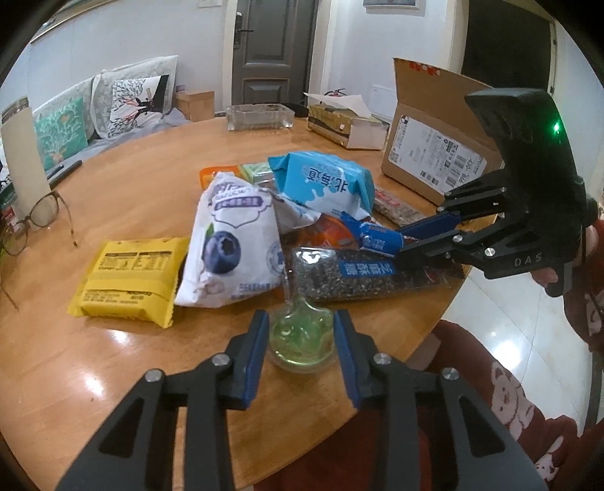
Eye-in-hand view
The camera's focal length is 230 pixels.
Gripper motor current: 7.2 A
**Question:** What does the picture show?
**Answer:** Two black grippers are at a round wooden table with packaged snacks on it, one of them around a clear container with something green inside.

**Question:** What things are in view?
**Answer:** Snack packets, a clear container with green contents, two grippers, glasses, a cardboard box, a tissue box, cushions, a table and a door.

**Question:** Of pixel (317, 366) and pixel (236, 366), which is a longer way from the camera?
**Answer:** pixel (317, 366)

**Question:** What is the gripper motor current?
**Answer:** 7.2 A

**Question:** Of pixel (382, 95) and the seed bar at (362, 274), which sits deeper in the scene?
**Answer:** pixel (382, 95)

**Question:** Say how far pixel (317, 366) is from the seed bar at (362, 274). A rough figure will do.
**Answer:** 7 cm

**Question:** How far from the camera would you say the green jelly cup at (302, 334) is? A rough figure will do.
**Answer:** 12 cm

